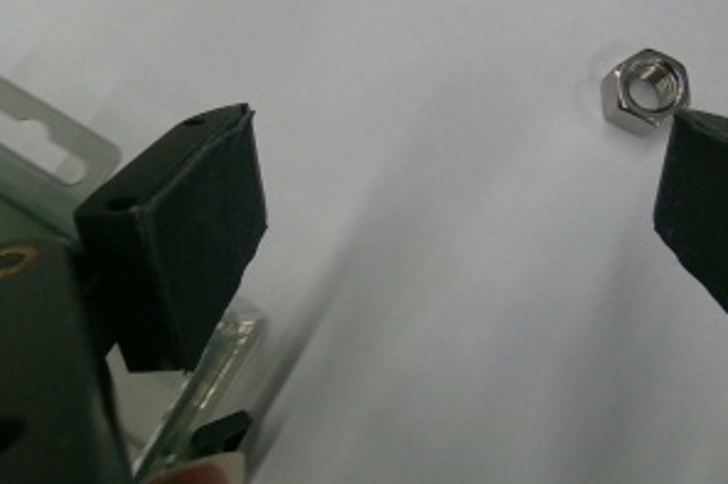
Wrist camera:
For a two-finger grasp, how wide is the small silver nut? Answer in meters. Number only. 0.025
What distance is the small silver nut from the camera at? Answer in meters. Number only. 0.149
